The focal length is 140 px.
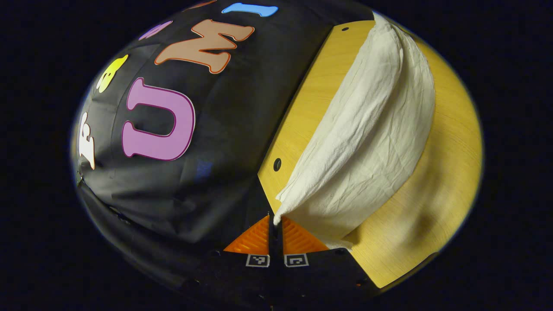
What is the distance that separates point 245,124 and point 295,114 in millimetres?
197

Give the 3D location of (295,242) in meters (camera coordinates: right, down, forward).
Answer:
(0.014, 0.070, 0.084)

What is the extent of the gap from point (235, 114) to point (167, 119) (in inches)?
9.70

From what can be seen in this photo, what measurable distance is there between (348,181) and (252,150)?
1.484ft

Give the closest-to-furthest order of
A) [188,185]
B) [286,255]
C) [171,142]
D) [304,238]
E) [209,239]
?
[286,255], [304,238], [171,142], [188,185], [209,239]

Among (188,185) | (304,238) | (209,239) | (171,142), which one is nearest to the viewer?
(304,238)

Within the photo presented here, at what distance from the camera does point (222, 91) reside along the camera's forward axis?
1.296ft

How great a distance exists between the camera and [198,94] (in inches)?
14.05

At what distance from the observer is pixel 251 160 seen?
0.57 metres

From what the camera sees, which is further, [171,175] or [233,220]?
[233,220]

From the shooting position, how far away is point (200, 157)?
0.45 meters

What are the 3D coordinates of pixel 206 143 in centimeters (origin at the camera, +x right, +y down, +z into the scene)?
(-24.8, -6.2, 44.4)

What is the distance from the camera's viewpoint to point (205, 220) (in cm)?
51.7

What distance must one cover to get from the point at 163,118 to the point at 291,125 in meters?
0.47

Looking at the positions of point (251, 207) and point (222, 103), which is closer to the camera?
point (222, 103)

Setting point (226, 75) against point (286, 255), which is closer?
point (286, 255)

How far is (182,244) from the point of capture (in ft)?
1.48

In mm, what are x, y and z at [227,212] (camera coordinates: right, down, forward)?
(-228, 286, 575)

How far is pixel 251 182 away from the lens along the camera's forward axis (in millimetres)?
620

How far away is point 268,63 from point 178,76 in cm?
33.8

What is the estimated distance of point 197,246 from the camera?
0.50 m

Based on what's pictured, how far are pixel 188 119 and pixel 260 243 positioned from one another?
1.500 ft

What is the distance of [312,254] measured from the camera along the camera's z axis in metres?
0.06
